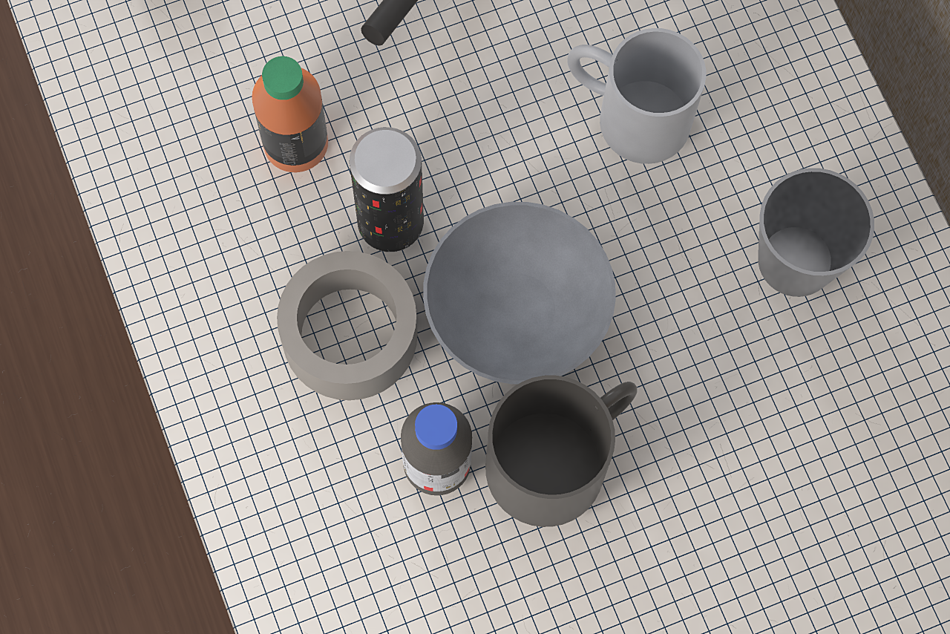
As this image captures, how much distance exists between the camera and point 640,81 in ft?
4.98

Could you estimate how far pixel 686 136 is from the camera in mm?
1493

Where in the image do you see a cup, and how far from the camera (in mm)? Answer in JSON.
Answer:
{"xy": [812, 230], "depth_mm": 1480}

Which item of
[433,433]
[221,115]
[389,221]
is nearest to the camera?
[433,433]

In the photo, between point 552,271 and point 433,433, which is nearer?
point 433,433

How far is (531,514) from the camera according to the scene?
4.507 ft

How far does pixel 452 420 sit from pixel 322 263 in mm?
186

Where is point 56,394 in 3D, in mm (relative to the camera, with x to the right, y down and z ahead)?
(-481, 89, 2125)

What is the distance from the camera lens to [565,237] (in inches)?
57.08

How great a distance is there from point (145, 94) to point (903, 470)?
2.219 ft

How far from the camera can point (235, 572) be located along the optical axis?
1.40m

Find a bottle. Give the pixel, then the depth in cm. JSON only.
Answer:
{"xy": [290, 116], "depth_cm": 140.2}

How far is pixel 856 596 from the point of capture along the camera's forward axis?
139.6cm

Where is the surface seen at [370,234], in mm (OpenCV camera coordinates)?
(-81, -65, 1444)

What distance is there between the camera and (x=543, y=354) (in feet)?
4.73

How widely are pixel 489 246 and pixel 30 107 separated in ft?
3.17

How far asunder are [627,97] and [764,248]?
0.19 meters

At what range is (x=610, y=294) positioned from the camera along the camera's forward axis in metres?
1.42

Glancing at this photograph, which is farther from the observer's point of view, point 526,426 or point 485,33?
point 485,33
